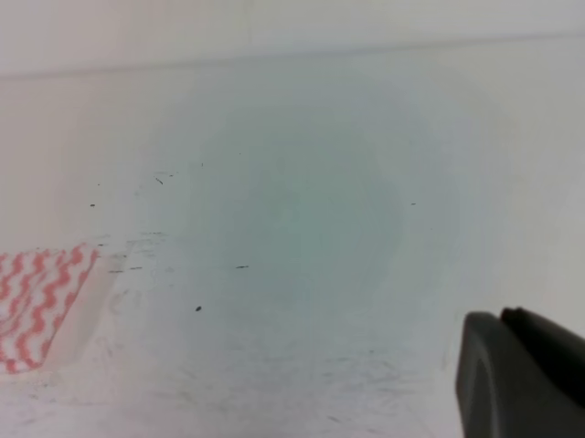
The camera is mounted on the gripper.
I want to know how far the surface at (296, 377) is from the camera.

288 millimetres

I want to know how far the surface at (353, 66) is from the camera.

647 millimetres

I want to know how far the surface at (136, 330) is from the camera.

326 millimetres

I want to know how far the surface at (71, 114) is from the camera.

605 millimetres

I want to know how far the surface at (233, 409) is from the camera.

275 millimetres

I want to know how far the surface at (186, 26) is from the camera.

652 millimetres

